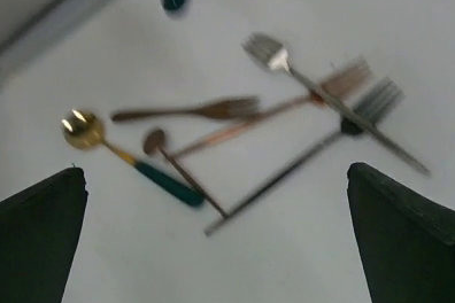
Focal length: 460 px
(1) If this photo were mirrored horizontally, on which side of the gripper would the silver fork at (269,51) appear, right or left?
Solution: left
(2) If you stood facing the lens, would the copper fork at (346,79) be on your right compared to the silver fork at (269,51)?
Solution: no
